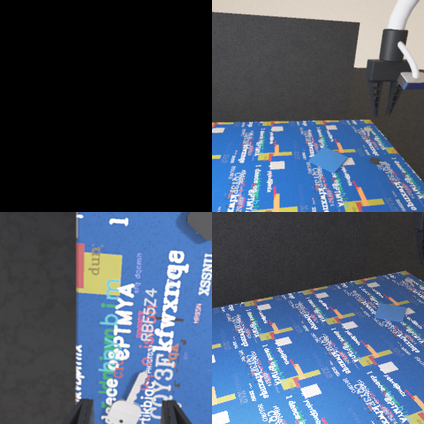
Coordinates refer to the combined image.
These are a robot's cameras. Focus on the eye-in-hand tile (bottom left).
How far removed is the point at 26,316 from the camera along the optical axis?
3.676ft

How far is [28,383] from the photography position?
1.220m

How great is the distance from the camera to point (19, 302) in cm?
110.4

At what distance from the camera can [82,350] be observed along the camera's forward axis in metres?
0.245

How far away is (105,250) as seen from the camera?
21.5cm

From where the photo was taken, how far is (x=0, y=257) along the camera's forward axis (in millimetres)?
1056

